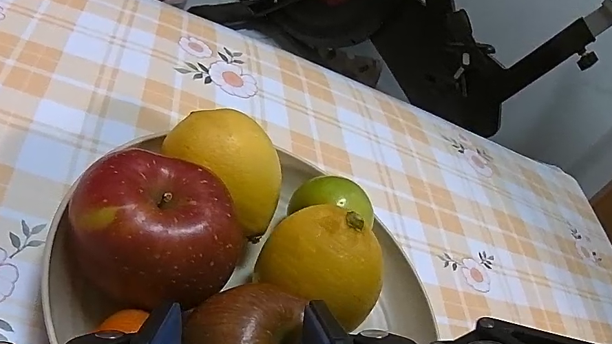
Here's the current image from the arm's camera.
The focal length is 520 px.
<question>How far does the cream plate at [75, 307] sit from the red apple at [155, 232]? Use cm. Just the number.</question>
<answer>5</answer>
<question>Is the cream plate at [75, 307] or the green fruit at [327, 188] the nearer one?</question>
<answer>cream plate</answer>
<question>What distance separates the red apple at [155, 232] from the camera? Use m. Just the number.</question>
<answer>0.17</answer>
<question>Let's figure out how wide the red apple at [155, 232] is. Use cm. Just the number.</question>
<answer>7</answer>
